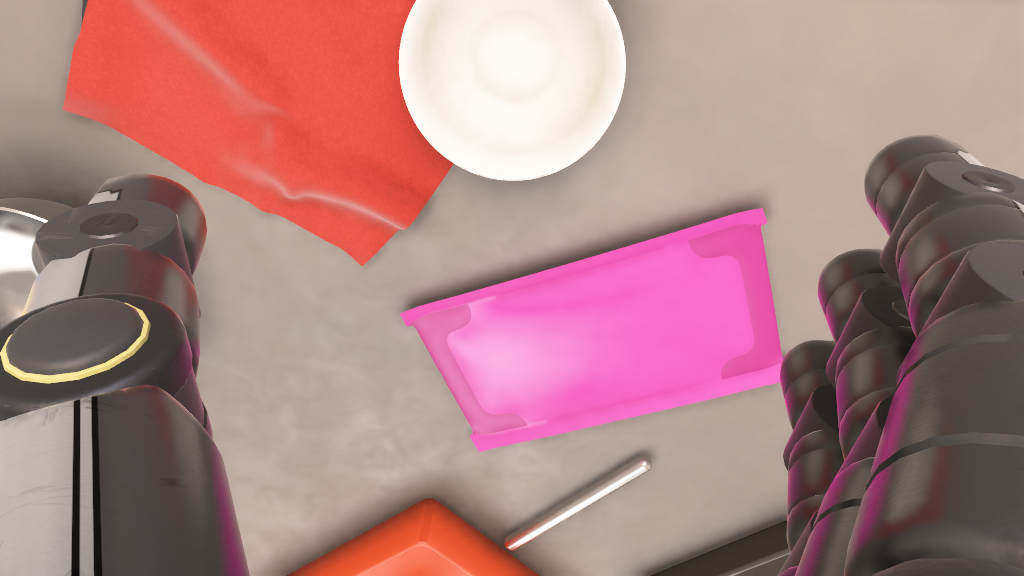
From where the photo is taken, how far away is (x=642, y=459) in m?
0.529

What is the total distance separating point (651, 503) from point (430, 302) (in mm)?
297

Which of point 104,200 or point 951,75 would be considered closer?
point 104,200

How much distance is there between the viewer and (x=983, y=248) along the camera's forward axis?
89mm

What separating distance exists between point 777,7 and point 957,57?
111 millimetres

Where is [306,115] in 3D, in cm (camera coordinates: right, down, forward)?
(-12.7, -10.7, 37.7)

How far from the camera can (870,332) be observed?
129 millimetres

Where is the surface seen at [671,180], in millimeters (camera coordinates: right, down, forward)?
(103, -70, 395)

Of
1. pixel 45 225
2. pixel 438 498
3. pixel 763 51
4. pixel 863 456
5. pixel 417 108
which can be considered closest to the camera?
pixel 863 456

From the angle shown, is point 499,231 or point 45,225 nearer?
point 45,225

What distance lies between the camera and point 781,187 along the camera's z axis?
395 millimetres

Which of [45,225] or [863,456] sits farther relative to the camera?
[45,225]

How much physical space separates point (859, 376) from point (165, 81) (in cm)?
40.0

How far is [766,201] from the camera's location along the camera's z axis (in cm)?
40.1

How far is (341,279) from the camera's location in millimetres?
446

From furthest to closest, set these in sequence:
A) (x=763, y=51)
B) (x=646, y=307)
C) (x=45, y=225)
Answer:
1. (x=646, y=307)
2. (x=763, y=51)
3. (x=45, y=225)

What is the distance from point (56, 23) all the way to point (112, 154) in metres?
0.080

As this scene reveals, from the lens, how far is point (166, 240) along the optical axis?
126 millimetres

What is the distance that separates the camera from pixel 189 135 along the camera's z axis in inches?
15.27

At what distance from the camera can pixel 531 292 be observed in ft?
1.439

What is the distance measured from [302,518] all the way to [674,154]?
492 mm

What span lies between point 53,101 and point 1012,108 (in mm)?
583

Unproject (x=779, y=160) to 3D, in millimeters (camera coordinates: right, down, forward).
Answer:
(169, -80, 385)
